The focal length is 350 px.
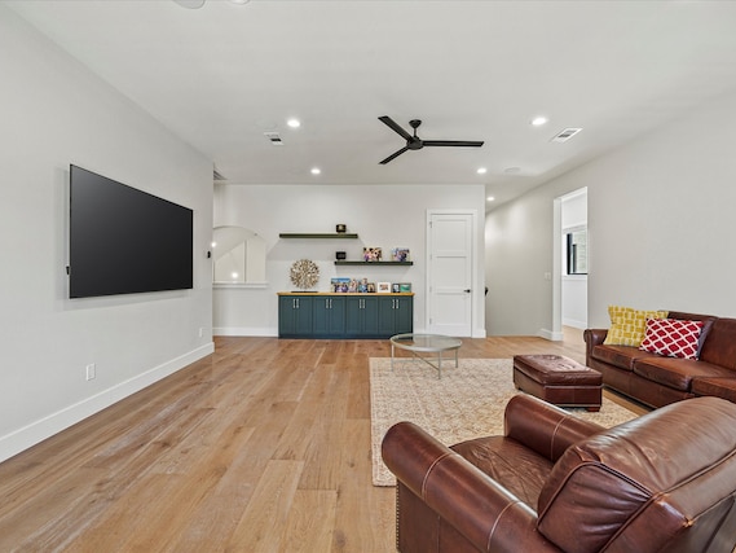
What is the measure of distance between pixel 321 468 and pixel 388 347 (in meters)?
3.51

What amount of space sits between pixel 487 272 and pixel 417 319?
3.50m

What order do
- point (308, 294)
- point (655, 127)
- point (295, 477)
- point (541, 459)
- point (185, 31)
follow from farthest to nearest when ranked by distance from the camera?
point (308, 294)
point (655, 127)
point (185, 31)
point (295, 477)
point (541, 459)

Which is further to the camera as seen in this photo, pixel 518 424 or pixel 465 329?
pixel 465 329

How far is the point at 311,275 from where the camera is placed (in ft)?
21.1

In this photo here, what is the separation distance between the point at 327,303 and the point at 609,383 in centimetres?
409

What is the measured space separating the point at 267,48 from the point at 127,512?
3.03m

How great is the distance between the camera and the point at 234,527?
161 centimetres

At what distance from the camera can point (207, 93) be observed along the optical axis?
126 inches

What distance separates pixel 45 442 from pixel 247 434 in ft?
4.57

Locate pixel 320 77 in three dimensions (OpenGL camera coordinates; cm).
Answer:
(-41, 170, -296)

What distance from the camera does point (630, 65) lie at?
114 inches

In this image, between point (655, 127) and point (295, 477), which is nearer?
point (295, 477)

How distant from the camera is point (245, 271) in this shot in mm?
6613

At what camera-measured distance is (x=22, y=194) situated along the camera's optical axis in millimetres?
2281

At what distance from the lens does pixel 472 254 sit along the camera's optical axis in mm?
6568

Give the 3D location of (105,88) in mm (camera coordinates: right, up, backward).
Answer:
(-2325, 1658, -3014)

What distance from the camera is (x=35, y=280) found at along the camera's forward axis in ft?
7.79

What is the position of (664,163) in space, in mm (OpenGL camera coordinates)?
(3349, 1276, -4076)

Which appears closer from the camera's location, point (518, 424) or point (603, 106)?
point (518, 424)

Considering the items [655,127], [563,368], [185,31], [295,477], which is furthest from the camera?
[655,127]

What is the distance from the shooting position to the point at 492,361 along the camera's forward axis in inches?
183

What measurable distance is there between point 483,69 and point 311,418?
10.4ft
